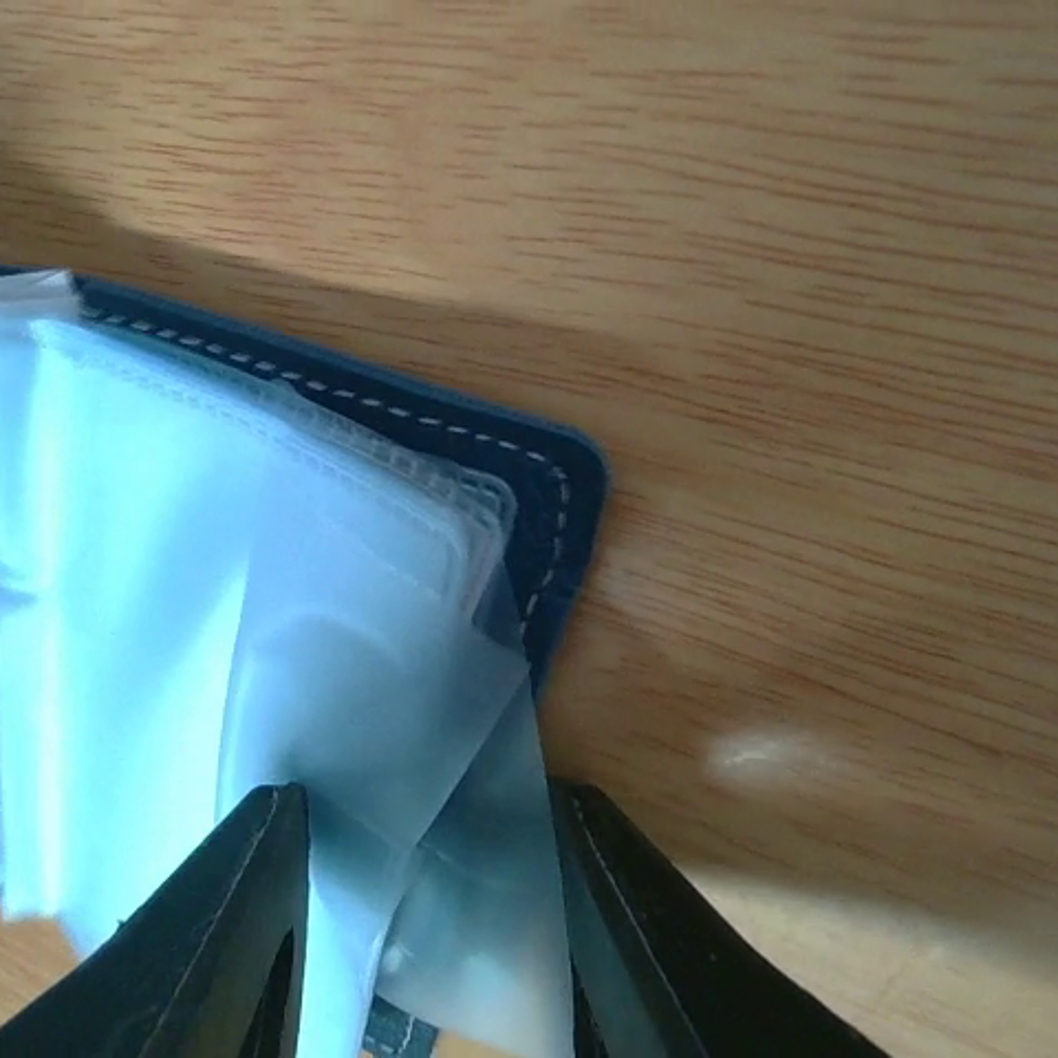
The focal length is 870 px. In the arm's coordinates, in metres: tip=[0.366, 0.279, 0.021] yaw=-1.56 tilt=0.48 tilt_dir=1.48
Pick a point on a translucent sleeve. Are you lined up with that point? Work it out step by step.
Translucent sleeve: pixel (404, 774)
Spot straight below the gripper: (424, 829)
Offset right in the picture ≈ -0.001 m
Offset up in the picture ≈ 0.010 m
Picture right, in the arm's axes = (cos(yaw), sin(yaw)) = (cos(-1.56), sin(-1.56)) = (0.011, -1.000)
Picture up, in the arm's axes = (-sin(yaw), cos(yaw)) = (1.000, 0.011)
Move = offset right × picture right + offset up × picture up = -0.001 × (0.011, -1.000) + 0.010 × (1.000, 0.011) = (0.010, 0.001) m
Target = tip + move = (0.366, 0.279) + (0.010, 0.001) = (0.376, 0.280) m
Distance to move = √(0.010² + 0.001²) = 0.010 m
Lined up (within 0.02 m)? 0.010 < 0.02, so yes
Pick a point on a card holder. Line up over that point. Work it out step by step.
Card holder: pixel (569, 497)
Spot straight below the gripper: (424, 829)
Offset right in the picture ≈ 0.011 m
Offset up in the picture ≈ 0.040 m
Picture right, in the arm's axes = (cos(yaw), sin(yaw)) = (cos(-1.56), sin(-1.56)) = (0.011, -1.000)
Picture up, in the arm's axes = (-sin(yaw), cos(yaw)) = (1.000, 0.011)
Move = offset right × picture right + offset up × picture up = 0.011 × (0.011, -1.000) + 0.040 × (1.000, 0.011) = (0.040, -0.011) m
Target = tip + move = (0.366, 0.279) + (0.040, -0.011) = (0.406, 0.268) m
Distance to move = √(0.040² + (-0.011)²) = 0.041 m
Lined up before the move (within 0.02 m)? 0.041 ≥ 0.02, so no
